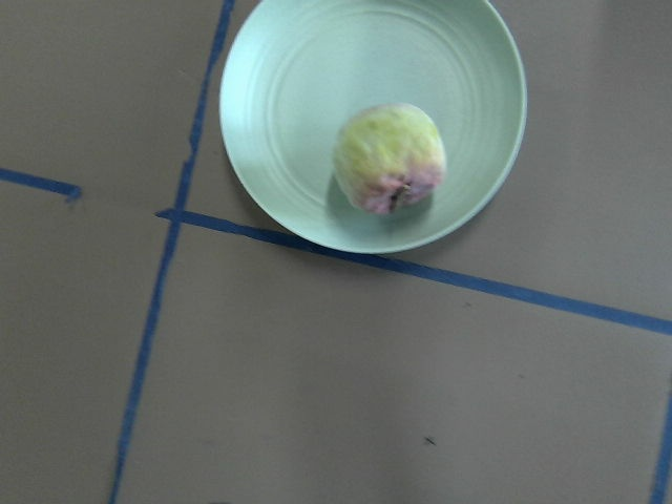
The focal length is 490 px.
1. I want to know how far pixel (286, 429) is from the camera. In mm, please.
388 millimetres
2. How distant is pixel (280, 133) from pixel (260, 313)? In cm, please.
14.7 centimetres
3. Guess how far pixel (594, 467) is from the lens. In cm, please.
36.2 centimetres
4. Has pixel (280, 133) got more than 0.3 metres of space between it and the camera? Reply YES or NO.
YES
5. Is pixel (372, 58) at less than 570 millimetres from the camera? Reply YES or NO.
YES
